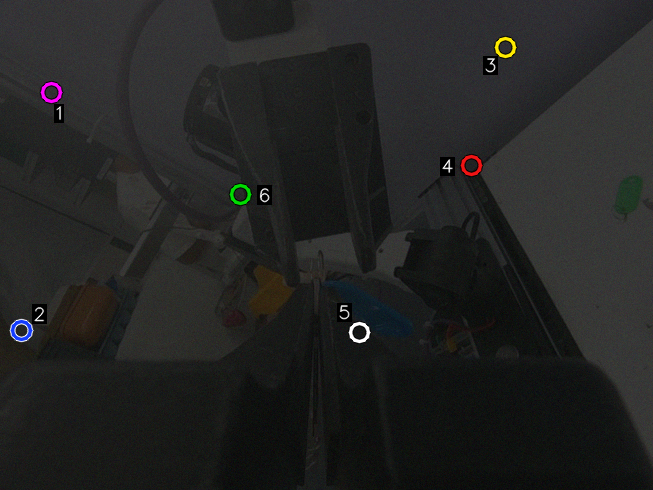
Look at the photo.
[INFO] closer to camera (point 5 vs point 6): point 5
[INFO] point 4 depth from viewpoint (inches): 28.7
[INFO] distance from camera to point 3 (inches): 23.2
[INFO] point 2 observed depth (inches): 86.9
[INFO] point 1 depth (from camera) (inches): 24.0
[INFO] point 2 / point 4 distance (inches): 99.4
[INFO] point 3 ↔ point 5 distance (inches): 25.1
